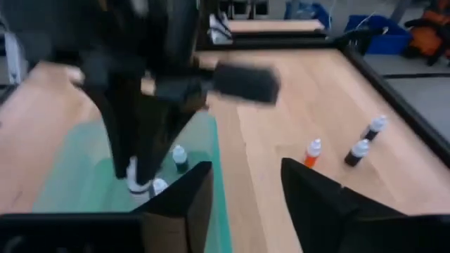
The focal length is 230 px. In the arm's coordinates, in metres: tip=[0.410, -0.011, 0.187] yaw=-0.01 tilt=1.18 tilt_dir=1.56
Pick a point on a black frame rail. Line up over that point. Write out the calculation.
Black frame rail: at (433, 139)
Where the gripper would land: below the image
Offset right in the image ≈ 0.323 m
Offset up in the image ≈ 0.184 m
Image right, in the arm's axes = (cos(yaw), sin(yaw)) = (cos(-0.01), sin(-0.01)) = (1.000, -0.010)
Image up, in the arm's axes = (-sin(yaw), cos(yaw)) = (0.010, 1.000)
Move = offset right * image right + offset up * image up = 0.323 * (1.000, -0.010) + 0.184 * (0.010, 1.000) = (0.325, 0.181) m
New position = tip + move = (0.410, -0.011) + (0.325, 0.181) = (0.735, 0.170) m
Distance to move = sqrt(0.325^2 + 0.181^2) = 0.372 m
Lined up before the move (within 0.02 m)? 0.372 >= 0.02, so no
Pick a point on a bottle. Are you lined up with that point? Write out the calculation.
Bottle: at (358, 152)
Where the gripper would land: below the image
Offset right in the image ≈ 0.179 m
Offset up in the image ≈ 0.143 m
Image right, in the arm's axes = (cos(yaw), sin(yaw)) = (cos(-0.01), sin(-0.01)) = (1.000, -0.010)
Image up, in the arm's axes = (-sin(yaw), cos(yaw)) = (0.010, 1.000)
Move = offset right * image right + offset up * image up = 0.179 * (1.000, -0.010) + 0.143 * (0.010, 1.000) = (0.180, 0.141) m
New position = tip + move = (0.410, -0.011) + (0.180, 0.141) = (0.590, 0.130) m
Distance to move = sqrt(0.180^2 + 0.141^2) = 0.229 m
Lined up (within 0.02 m)? 0.229 >= 0.02, so no
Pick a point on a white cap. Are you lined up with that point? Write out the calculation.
White cap: at (178, 153)
Where the gripper would land: below the image
Offset right in the image ≈ -0.071 m
Offset up in the image ≈ 0.125 m
Image right, in the arm's axes = (cos(yaw), sin(yaw)) = (cos(-0.01), sin(-0.01)) = (1.000, -0.010)
Image up, in the arm's axes = (-sin(yaw), cos(yaw)) = (0.010, 1.000)
Move = offset right * image right + offset up * image up = -0.071 * (1.000, -0.010) + 0.125 * (0.010, 1.000) = (-0.070, 0.126) m
New position = tip + move = (0.410, -0.011) + (-0.070, 0.126) = (0.340, 0.115) m
Distance to move = sqrt((-0.070)^2 + 0.126^2) = 0.144 m
Lined up (within 0.02 m)? 0.144 >= 0.02, so no
